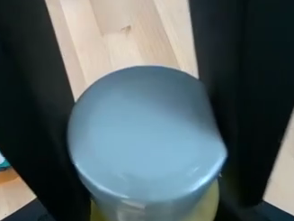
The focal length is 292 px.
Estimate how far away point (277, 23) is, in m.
0.036
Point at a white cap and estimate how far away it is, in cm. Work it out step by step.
Location: (145, 148)
Edge pixels: (78, 172), (216, 125)
Span in pixels = √((216 - 78)² + (172 - 125)²) = 146 px
Physical span ≈ 2.5 cm
Distance = focal length × physical span / span in pixels = 292 × 2.5 / 146 = 5.0 cm
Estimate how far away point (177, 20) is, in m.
0.433
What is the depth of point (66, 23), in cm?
47.8
